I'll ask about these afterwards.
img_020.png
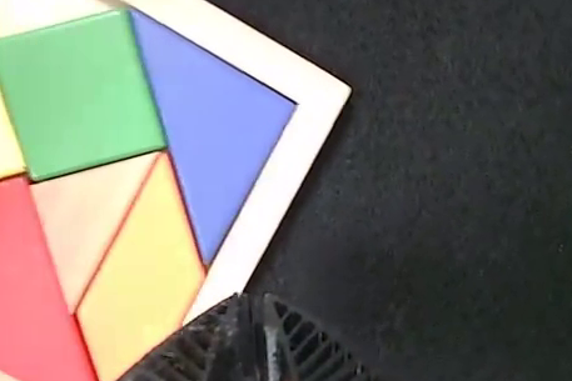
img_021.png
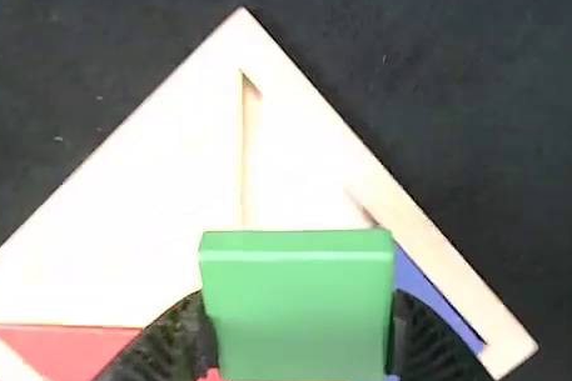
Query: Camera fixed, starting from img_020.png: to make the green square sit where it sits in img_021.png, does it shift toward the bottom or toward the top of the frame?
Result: toward the bottom
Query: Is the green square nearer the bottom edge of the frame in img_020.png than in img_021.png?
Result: no
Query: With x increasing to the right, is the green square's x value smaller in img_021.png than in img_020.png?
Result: no
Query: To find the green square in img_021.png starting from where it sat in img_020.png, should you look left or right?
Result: right
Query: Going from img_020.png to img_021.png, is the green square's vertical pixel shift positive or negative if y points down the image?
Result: positive
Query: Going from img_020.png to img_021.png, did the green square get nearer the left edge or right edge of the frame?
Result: right edge
